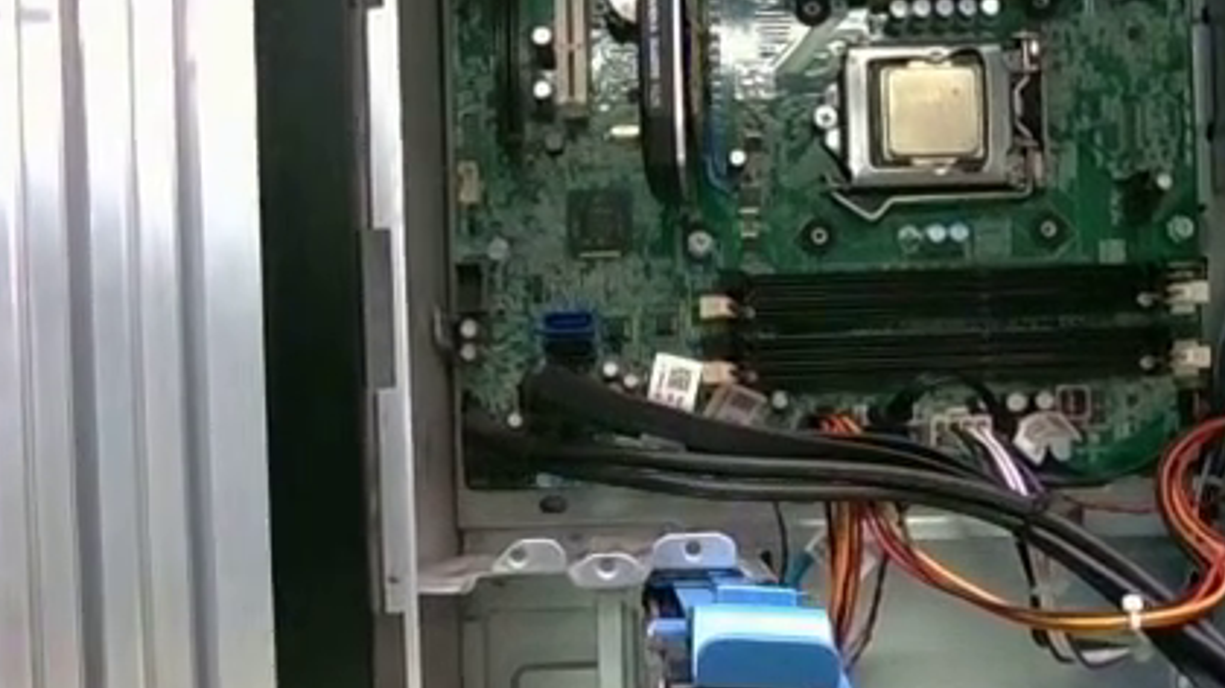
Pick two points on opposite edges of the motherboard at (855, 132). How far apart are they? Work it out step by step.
Actual size ≈ 24.1 cm
Edges: (456, 132), (1197, 132)
Size in the image = 1197 - 456 = 741 px
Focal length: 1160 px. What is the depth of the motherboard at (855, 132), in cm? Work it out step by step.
Distance = focal length * actual size / size in the image = 1160 * 24.1 / 741 = 37.7 cm
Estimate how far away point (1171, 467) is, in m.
0.348
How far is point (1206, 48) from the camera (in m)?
0.376
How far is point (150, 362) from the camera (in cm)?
39.6
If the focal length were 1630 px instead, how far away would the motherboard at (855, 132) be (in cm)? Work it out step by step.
Distance = focal length * actual size / size in the image = 1630 * 24.1 / 741 = 53.0 cm
